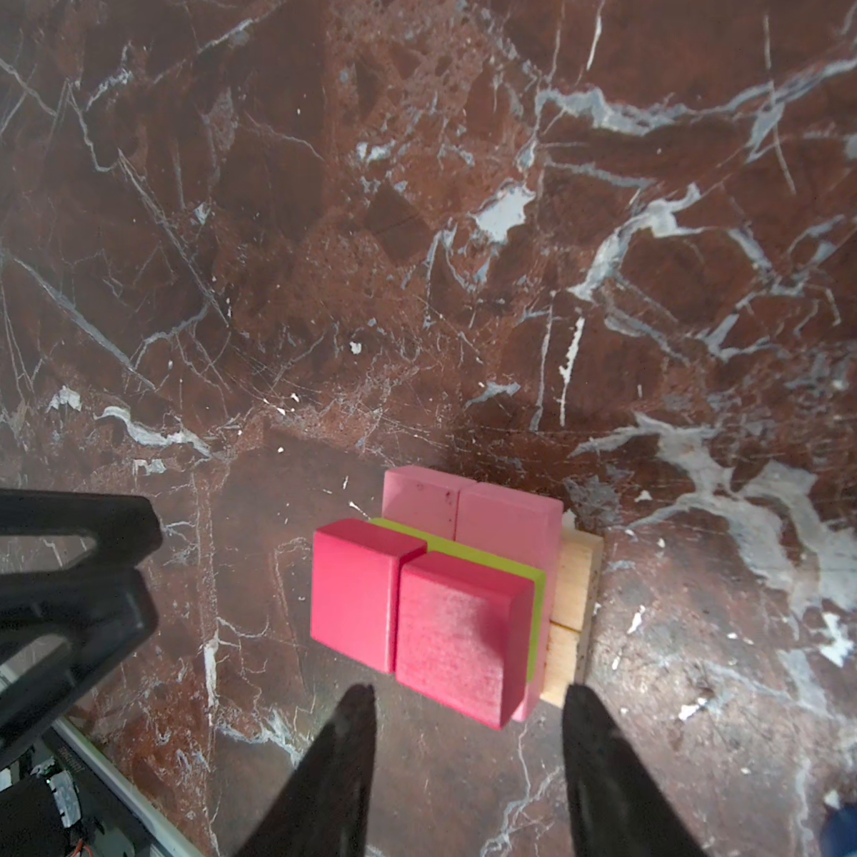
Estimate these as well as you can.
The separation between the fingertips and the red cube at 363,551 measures 4.6 centimetres.
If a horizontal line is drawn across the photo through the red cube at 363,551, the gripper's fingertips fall below it.
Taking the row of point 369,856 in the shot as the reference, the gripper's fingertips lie above it.
